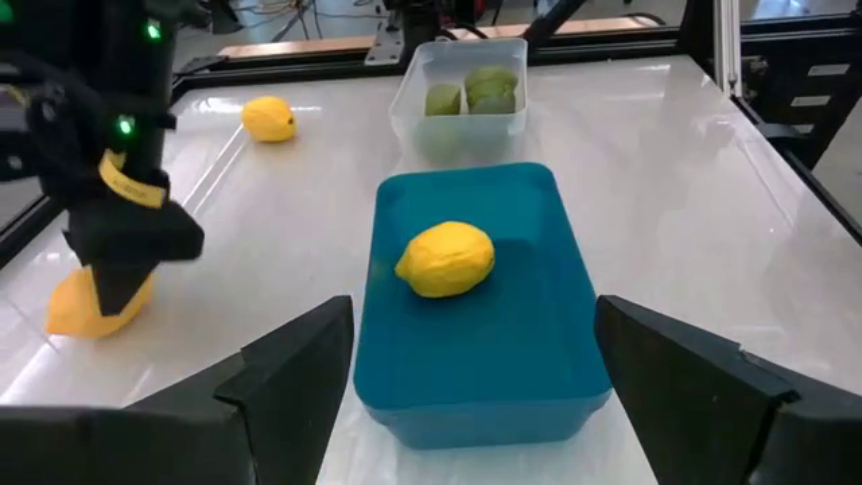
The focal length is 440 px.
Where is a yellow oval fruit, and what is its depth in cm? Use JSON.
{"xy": [445, 264], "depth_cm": 29.3}
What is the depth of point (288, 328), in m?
0.087
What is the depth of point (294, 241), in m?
0.391
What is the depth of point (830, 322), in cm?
28.4
